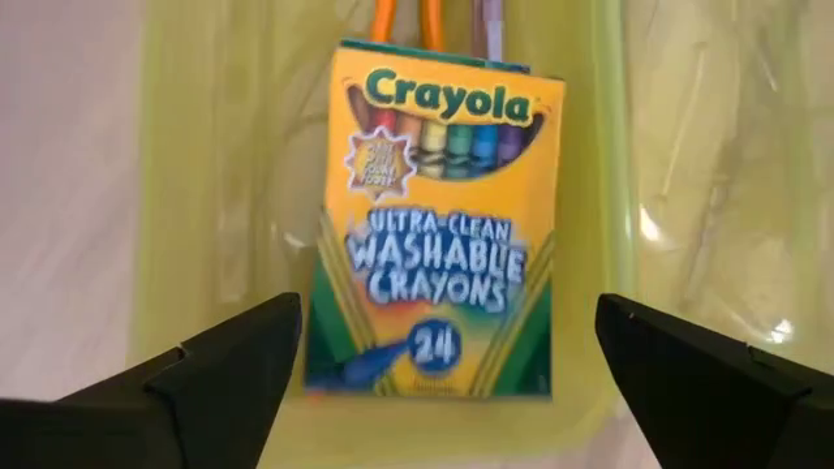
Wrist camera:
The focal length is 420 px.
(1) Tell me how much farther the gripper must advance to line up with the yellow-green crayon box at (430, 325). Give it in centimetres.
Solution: ~0.9 centimetres.
